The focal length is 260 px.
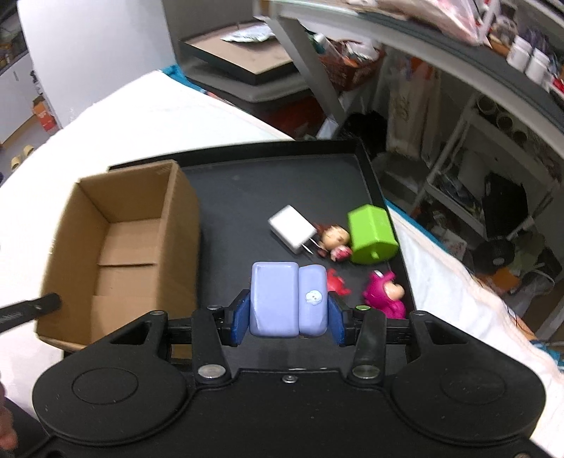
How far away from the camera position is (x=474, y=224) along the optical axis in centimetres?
54.0

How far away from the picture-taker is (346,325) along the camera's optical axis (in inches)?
3.65

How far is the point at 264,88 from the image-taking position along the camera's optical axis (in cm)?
52.6

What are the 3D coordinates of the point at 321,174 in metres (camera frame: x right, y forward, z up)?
(0.044, 0.351, 0.078)

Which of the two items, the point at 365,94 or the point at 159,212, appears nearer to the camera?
the point at 159,212

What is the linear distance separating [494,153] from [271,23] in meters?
0.638

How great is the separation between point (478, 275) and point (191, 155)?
2.325 feet

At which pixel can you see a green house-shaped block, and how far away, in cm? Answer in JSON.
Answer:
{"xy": [371, 234], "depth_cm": 25.3}

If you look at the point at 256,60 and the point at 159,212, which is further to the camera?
the point at 256,60

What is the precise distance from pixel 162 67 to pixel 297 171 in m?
1.531

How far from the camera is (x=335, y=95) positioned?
55.8 cm

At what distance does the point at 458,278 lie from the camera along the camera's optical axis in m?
0.265

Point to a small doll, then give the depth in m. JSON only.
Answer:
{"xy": [335, 241], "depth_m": 0.273}

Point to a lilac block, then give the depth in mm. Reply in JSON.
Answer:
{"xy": [287, 299], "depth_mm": 120}

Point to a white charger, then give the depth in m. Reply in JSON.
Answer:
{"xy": [290, 232], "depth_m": 0.286}

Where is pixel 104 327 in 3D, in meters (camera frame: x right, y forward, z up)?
(-0.208, 0.227, -0.107)

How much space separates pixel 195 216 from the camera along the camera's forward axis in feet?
0.883

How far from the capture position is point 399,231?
302 mm

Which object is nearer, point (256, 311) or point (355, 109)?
point (256, 311)

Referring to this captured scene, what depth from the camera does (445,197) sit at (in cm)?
57.2

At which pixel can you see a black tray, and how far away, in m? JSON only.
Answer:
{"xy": [254, 175], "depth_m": 0.349}

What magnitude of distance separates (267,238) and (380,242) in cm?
12.7
